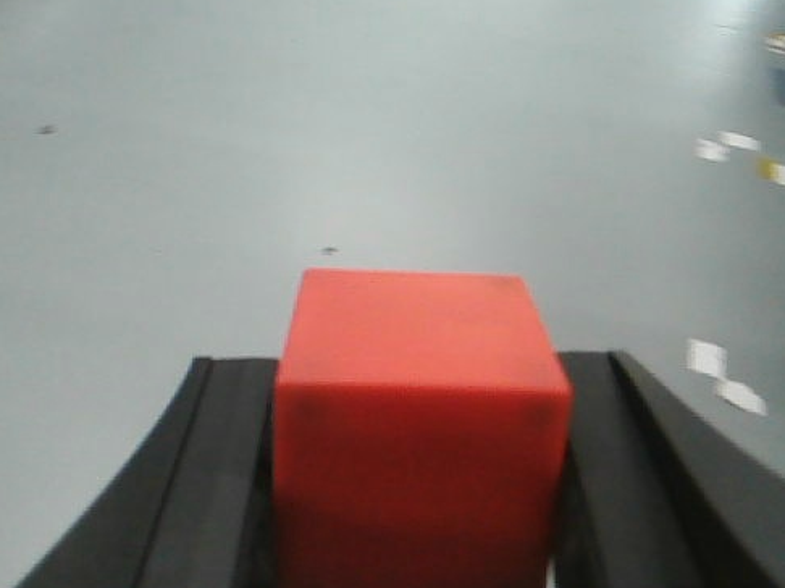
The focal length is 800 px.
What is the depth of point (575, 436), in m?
0.11
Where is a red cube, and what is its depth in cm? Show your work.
Position in the image: (423, 394)
Edges: (275, 437), (566, 437)
Span in pixels = 566 − 275 = 291 px
True span ≈ 3.7 cm
Distance from the camera = focal length × true span ÷ span in pixels = 800 × 3.7 ÷ 291 = 10.2 cm
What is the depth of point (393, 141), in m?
1.75
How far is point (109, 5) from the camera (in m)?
2.18
